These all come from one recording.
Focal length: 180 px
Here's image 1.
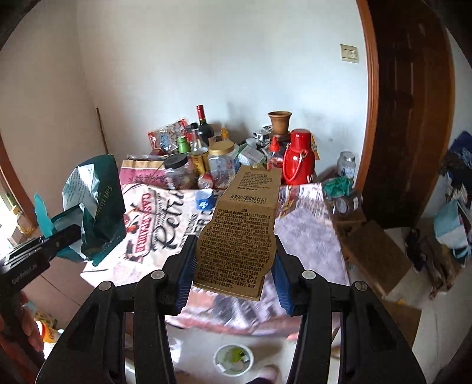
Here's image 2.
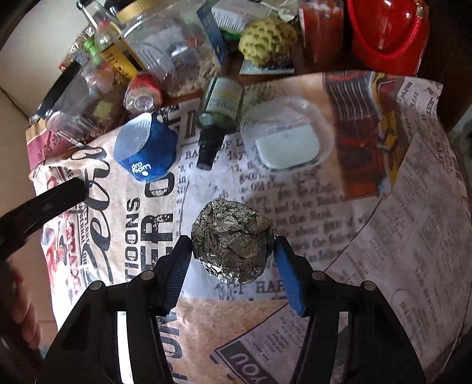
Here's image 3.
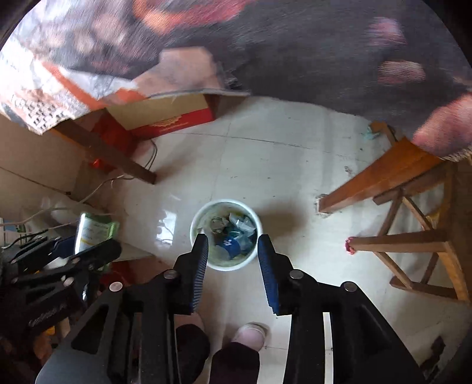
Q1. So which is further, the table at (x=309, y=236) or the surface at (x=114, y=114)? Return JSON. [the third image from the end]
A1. {"estimate": "surface at (x=114, y=114)"}

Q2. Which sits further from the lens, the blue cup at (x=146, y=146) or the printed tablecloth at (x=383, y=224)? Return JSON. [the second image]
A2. {"estimate": "blue cup"}

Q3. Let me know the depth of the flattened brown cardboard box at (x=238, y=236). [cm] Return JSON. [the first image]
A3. {"estimate_cm": 10.1}

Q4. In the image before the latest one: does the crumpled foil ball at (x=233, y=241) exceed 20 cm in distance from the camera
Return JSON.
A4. {"estimate": false}

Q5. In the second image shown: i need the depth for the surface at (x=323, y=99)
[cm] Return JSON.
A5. {"estimate_cm": 15.1}

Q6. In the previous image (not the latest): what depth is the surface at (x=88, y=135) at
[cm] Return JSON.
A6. {"estimate_cm": 19.2}

